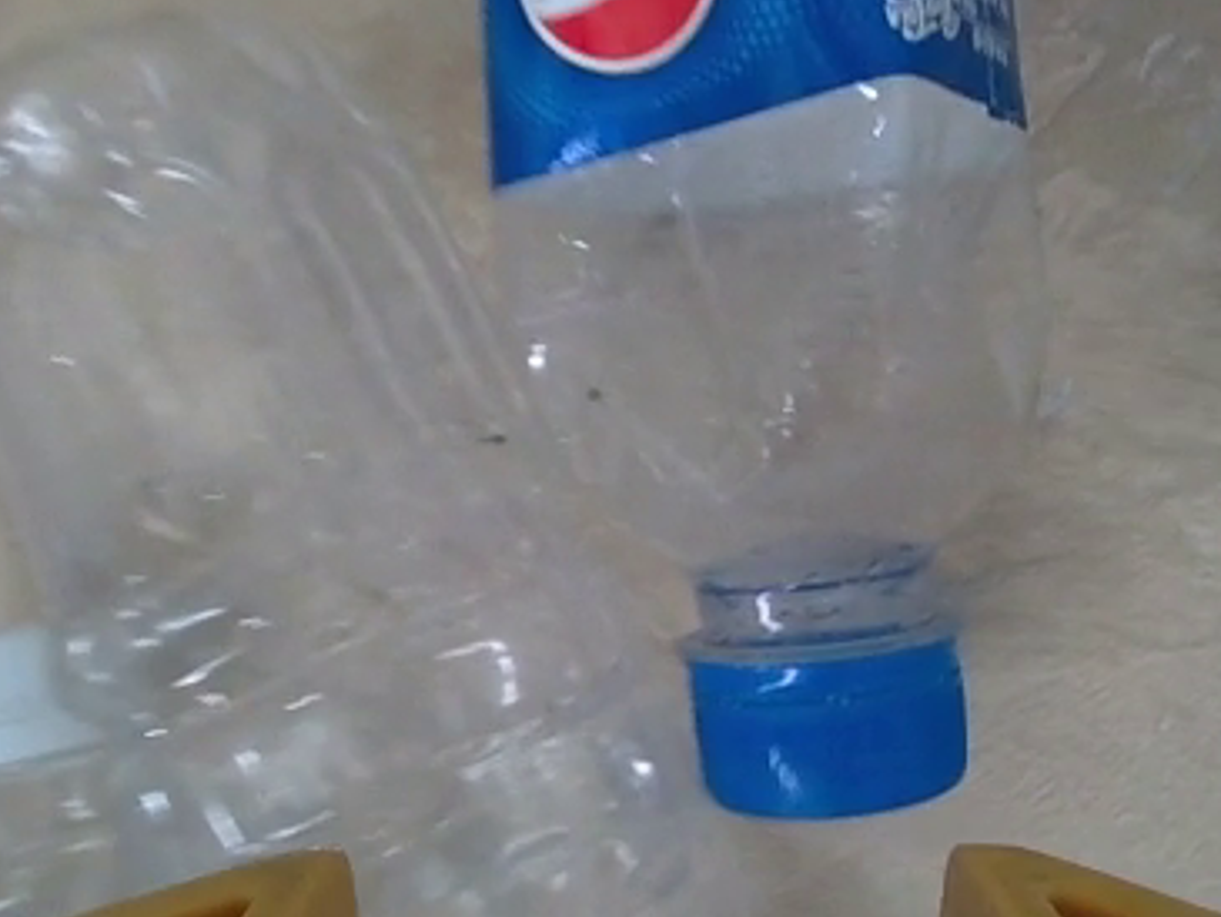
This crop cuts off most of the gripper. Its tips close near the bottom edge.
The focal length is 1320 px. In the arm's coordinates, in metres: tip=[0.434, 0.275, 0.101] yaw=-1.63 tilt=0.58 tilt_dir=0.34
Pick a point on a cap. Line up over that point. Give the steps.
Cap: at (824, 717)
Going straight down, the gripper lands at: (762, 783)
Offset right in the image ≈ 0.007 m
Offset up in the image ≈ 0.006 m
Image right, in the arm's axes = (cos(yaw), sin(yaw)) = (cos(-1.63), sin(-1.63)) = (-0.059, -0.998)
Image up, in the arm's axes = (-sin(yaw), cos(yaw)) = (0.998, -0.059)
Move = offset right × image right + offset up × image up = 0.007 × (-0.059, -0.998) + 0.006 × (0.998, -0.059) = (0.006, -0.007) m
Target = tip + move = (0.434, 0.275) + (0.006, -0.007) = (0.440, 0.268) m
Distance to move = √(0.006² + (-0.007)²) = 0.009 m
Lined up before the move (within 0.02 m)? 0.009 < 0.02, so yes
